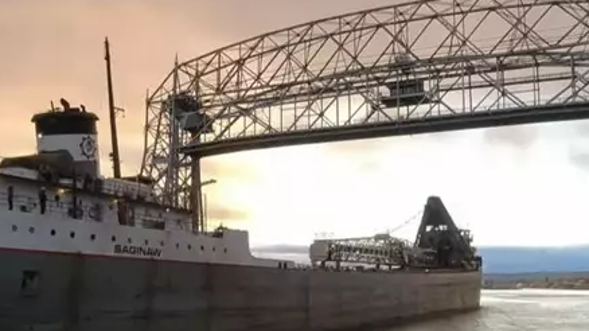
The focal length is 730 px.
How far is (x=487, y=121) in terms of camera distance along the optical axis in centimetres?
4570

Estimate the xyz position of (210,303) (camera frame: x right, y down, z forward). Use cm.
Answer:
(-377, 614, 3192)

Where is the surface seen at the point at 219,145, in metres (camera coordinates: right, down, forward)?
(-5.23, -1.30, 50.44)

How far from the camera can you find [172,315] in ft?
96.3

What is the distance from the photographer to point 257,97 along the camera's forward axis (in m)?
50.1

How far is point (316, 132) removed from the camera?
48225 millimetres

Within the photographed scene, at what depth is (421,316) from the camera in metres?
61.5

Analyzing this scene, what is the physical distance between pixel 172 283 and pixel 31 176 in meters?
7.60

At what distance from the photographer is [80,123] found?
100.0 feet

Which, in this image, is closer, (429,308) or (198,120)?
(198,120)

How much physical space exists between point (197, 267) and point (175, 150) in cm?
2120

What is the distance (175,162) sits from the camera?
5090 cm

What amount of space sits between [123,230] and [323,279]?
1836cm

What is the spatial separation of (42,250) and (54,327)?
2720mm

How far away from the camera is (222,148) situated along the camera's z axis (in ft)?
166

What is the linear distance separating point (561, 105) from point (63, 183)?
30.6m

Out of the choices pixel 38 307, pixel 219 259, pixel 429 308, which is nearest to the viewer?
pixel 38 307

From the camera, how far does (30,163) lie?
26.8 metres

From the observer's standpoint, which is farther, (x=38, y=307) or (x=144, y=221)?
(x=144, y=221)

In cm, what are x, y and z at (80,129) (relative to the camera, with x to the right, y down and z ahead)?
(-908, -149, 3040)

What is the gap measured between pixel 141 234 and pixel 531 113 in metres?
26.3

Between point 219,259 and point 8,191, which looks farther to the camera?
point 219,259

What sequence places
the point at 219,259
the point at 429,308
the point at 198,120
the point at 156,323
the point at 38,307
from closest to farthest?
the point at 38,307 < the point at 156,323 < the point at 219,259 < the point at 198,120 < the point at 429,308
